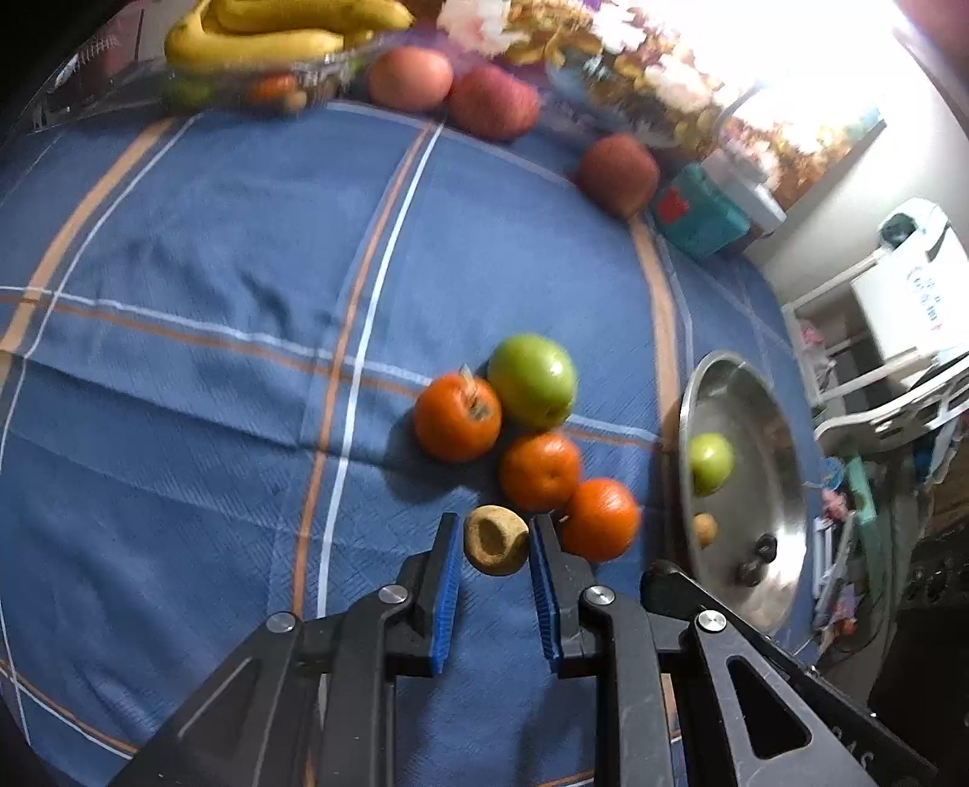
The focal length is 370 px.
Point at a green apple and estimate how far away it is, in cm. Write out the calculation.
Position in the image: (533, 378)
Opposite edges: (511, 337), (560, 424)
Apparent span = √((560 − 511)² + (424 − 337)²) = 100 px
Actual span ≈ 4.4 cm
Depth = focal length × actual span ÷ apparent span = 370 × 4.4 ÷ 100 = 16.3 cm
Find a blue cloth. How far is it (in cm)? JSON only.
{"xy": [227, 337], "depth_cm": 13.0}
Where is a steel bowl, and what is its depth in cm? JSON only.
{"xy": [728, 400], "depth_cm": 27.7}
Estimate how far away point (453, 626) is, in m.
0.140
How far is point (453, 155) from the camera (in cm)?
22.2
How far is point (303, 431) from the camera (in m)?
0.137
